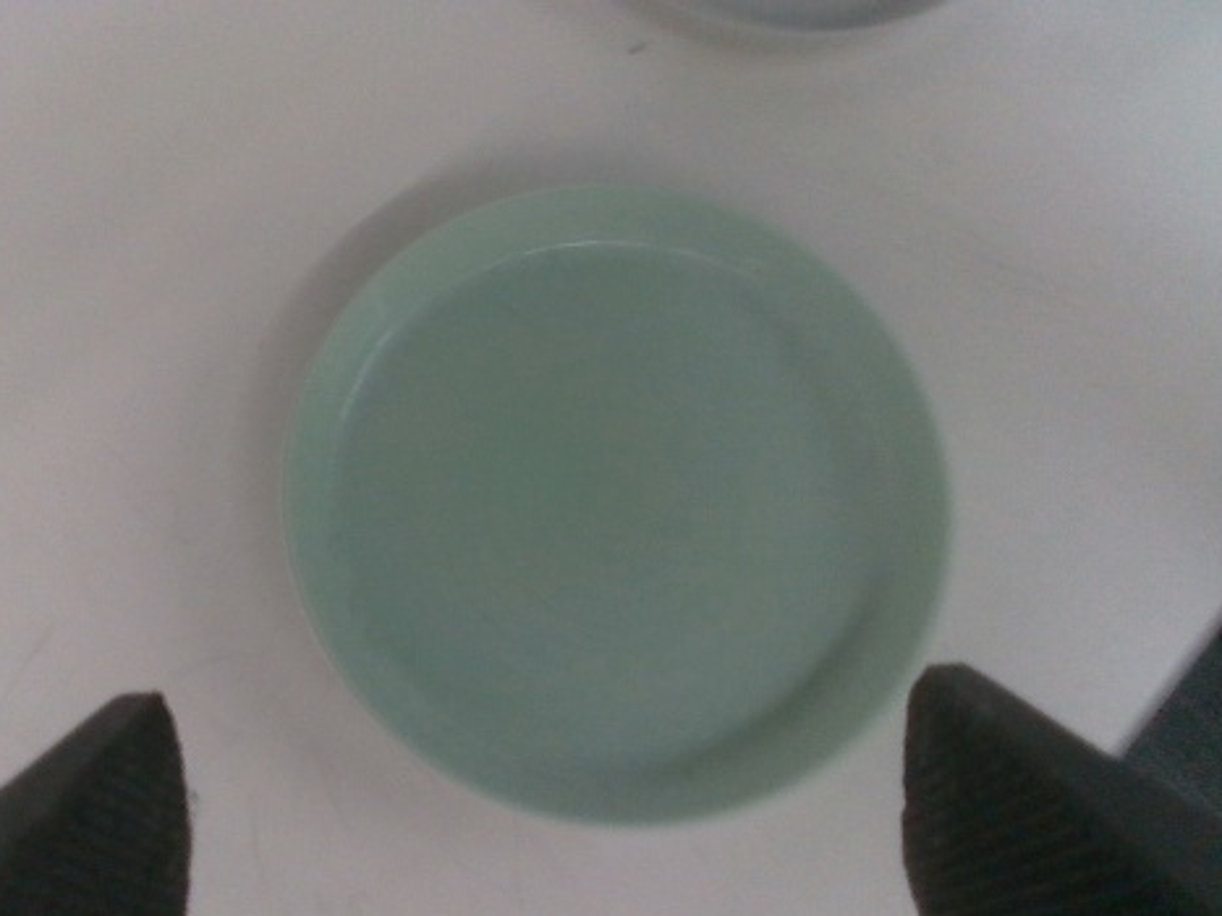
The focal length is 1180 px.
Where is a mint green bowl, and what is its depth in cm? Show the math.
Pixel: (621, 498)
Endpoints: (286, 506), (948, 506)
Span in the image = 948 − 286 = 662 px
Actual span ≈ 20.0 cm
Depth = focal length × actual span / span in the image = 1180 × 20.0 / 662 = 35.6 cm
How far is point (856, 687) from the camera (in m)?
0.345
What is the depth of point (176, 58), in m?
0.394
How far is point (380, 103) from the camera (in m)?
0.402
